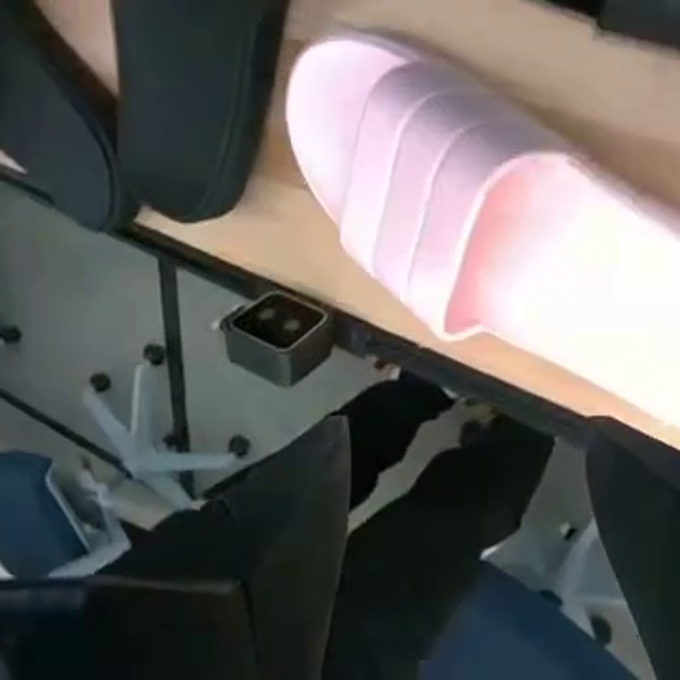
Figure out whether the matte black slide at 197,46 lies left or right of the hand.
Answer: Left.
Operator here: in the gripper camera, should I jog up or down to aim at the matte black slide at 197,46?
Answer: Up.
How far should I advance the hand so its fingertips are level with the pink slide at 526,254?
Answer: 0.168 m.
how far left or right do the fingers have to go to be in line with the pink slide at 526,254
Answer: Right 0.033 m.
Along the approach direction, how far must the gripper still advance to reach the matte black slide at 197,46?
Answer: 0.225 m.
